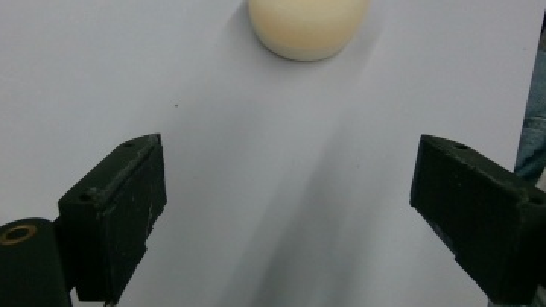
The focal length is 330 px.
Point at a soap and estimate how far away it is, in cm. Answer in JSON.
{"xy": [307, 0], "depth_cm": 16.9}
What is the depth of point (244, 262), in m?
0.157
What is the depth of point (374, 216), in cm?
16.3
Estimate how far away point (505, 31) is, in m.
0.203
